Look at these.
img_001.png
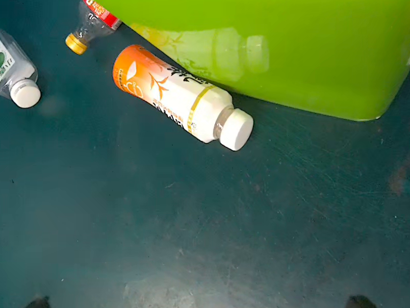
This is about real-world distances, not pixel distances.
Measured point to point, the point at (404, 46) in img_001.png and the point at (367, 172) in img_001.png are 0.188 m apart.
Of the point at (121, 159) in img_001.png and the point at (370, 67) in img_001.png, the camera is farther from the point at (121, 159) in img_001.png.
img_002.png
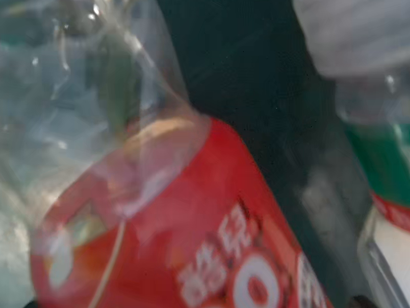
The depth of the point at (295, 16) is 0.099 m.
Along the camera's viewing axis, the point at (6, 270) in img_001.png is 0.516 m out.
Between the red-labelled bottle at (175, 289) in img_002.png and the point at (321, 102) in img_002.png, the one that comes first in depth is the red-labelled bottle at (175, 289) in img_002.png.
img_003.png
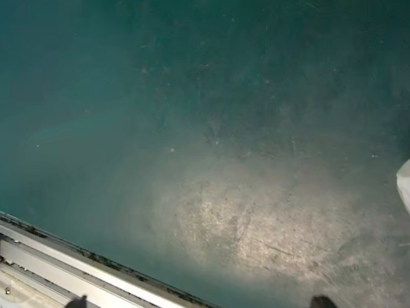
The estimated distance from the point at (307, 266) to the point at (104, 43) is 0.276 m.
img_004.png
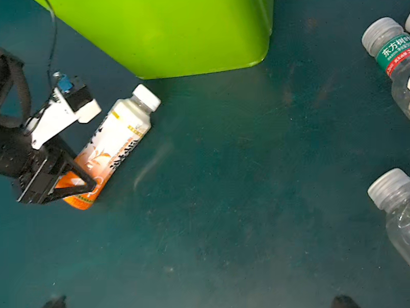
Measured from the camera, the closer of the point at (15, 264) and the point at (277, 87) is the point at (277, 87).
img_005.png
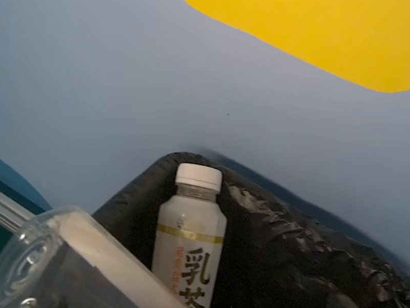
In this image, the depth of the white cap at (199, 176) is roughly 0.302 m.
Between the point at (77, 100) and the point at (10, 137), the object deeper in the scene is the point at (10, 137).
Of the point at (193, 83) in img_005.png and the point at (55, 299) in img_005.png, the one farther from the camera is the point at (193, 83) in img_005.png.
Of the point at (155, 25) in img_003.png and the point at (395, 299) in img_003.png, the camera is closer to the point at (395, 299) in img_003.png.
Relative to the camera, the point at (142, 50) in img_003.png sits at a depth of 0.330 m.
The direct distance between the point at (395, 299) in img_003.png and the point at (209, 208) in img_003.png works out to 0.151 m.
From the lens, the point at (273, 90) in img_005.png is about 0.350 m away.
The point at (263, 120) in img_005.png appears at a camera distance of 0.370 m.
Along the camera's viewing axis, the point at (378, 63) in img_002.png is 0.067 m out.
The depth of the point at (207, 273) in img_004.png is 0.435 m.
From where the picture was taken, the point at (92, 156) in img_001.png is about 0.487 m away.
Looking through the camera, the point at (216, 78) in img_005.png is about 0.365 m away.
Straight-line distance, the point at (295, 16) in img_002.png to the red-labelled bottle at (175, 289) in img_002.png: 0.076 m.
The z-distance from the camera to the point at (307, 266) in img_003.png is 0.284 m.
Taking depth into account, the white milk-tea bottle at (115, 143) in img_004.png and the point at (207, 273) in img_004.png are 0.206 m apart.
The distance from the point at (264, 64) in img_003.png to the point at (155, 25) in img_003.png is 0.115 m.
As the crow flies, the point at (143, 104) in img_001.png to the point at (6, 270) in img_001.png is 0.313 m.
